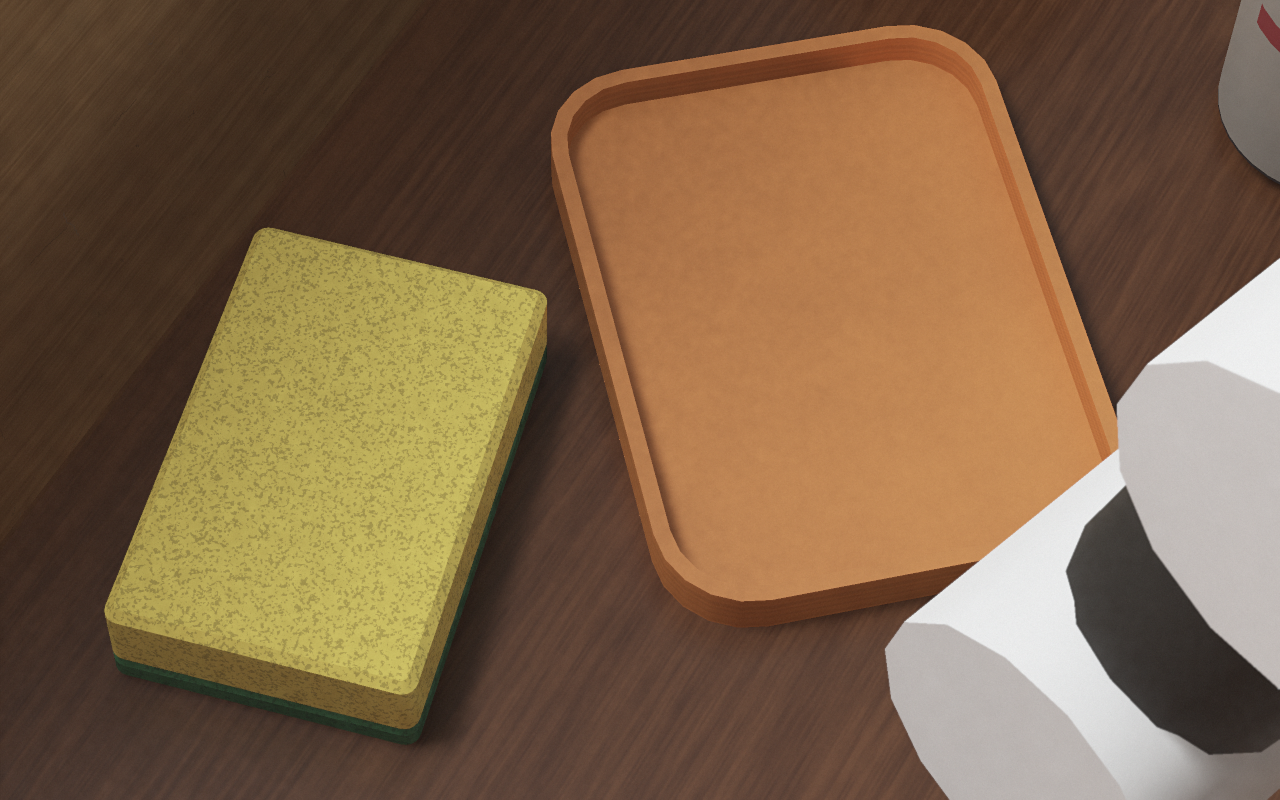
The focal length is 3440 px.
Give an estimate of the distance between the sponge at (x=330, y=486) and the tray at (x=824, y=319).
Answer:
roughly 5 inches
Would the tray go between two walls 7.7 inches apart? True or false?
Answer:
true
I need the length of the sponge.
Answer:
roughly 4 inches
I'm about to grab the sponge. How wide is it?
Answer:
roughly 3 inches
